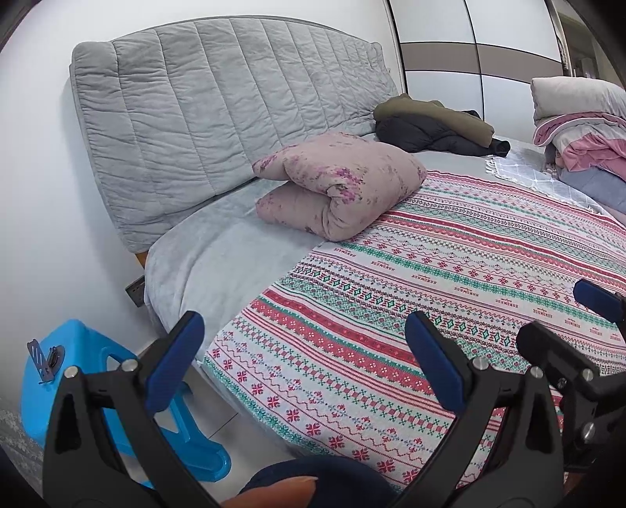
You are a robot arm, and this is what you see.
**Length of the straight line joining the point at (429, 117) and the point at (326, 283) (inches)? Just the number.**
34.7

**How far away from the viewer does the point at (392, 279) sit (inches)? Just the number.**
13.5

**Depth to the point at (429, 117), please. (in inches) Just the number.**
31.2

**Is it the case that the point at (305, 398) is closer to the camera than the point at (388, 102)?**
yes

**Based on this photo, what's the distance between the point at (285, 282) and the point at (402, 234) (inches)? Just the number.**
9.1

